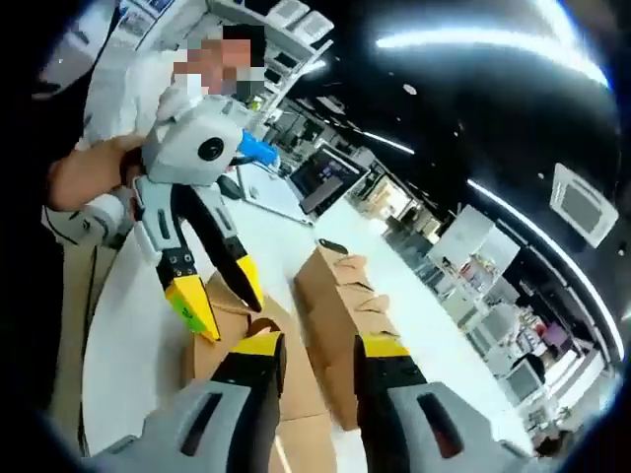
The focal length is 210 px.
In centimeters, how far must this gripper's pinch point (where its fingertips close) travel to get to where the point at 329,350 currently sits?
15.5

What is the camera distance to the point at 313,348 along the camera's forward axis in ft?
0.881

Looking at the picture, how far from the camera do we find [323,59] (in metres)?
2.853

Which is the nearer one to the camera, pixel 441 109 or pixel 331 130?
pixel 441 109

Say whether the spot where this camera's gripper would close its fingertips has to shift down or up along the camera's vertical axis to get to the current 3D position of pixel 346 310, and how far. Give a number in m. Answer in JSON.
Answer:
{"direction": "down", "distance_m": 0.039}

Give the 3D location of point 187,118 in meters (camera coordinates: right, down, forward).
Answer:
(-0.092, -0.084, 0.107)

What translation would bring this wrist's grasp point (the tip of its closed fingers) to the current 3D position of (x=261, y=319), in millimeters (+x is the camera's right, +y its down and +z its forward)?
(-56, 9, 21)

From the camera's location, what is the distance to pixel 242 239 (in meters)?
0.383

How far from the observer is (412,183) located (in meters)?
4.710

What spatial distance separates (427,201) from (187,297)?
5433mm

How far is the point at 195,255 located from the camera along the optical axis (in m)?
0.273

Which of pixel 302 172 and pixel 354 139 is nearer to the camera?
pixel 302 172

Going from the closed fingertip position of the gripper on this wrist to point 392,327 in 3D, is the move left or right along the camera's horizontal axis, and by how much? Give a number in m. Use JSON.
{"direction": "right", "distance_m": 0.097}

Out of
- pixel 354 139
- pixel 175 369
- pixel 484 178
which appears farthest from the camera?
pixel 354 139

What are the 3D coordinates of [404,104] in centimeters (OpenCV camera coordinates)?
(146.7, -227.8, 281.4)

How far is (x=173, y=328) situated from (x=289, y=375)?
13.9 centimetres

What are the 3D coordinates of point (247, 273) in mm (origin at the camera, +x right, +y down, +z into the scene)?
(-61, 31, 169)

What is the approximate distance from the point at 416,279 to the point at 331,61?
3.915 m

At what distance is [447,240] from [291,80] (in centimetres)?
463.1

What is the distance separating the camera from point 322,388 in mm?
214

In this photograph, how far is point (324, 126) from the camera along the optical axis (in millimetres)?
4958

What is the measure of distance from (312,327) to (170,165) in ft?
0.913

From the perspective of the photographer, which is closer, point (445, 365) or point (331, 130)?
point (445, 365)

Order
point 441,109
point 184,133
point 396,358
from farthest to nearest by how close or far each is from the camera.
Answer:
point 441,109 > point 184,133 > point 396,358

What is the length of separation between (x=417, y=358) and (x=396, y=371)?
44.7 cm

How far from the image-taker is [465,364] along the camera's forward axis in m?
0.491

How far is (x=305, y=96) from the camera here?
4.706 m
